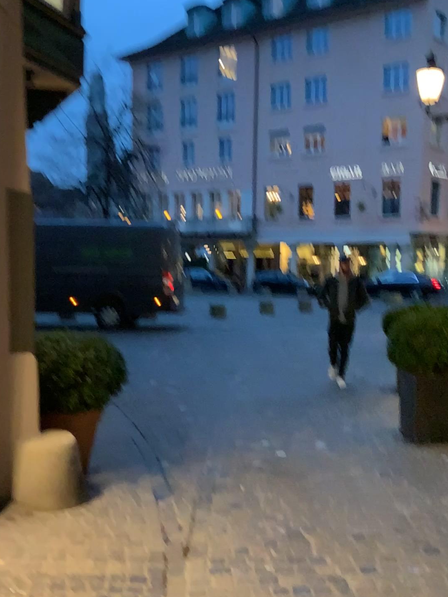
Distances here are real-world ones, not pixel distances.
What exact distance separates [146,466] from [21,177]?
2.18 metres

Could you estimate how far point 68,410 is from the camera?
14.5 ft

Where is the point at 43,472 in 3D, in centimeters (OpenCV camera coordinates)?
(-106, 103, 388)

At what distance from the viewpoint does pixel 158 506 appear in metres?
3.98

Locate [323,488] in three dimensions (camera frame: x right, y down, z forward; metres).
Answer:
(0.65, 1.24, 4.31)

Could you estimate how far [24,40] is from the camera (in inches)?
169

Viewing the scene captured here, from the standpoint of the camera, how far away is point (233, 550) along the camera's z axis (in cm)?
332

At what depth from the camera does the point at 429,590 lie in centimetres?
288

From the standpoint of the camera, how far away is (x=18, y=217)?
397 centimetres

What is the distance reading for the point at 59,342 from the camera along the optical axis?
183 inches

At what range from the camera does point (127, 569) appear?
3082mm

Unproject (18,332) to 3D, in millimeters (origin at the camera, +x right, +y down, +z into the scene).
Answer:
(-1251, 209, 4007)

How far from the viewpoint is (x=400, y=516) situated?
3.80 m
